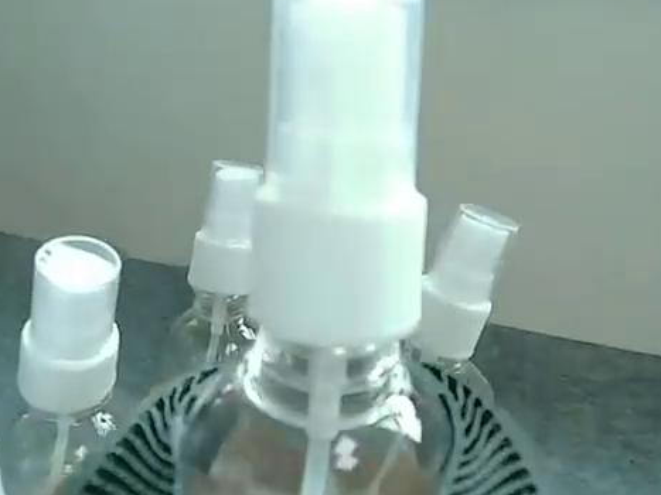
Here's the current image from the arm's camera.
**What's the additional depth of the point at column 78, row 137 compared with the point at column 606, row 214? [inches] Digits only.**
3.7

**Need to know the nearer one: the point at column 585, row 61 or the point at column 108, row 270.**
point at column 108, row 270

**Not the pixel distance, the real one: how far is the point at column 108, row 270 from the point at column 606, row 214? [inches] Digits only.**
11.9

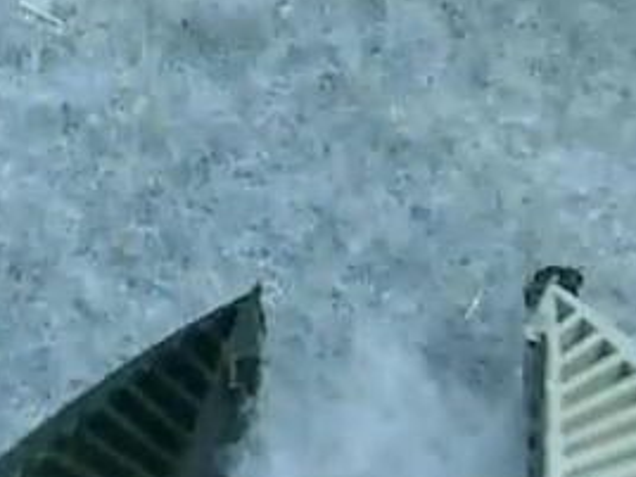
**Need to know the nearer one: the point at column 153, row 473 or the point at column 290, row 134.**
point at column 153, row 473

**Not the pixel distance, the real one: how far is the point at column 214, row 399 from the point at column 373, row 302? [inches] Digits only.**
1.1

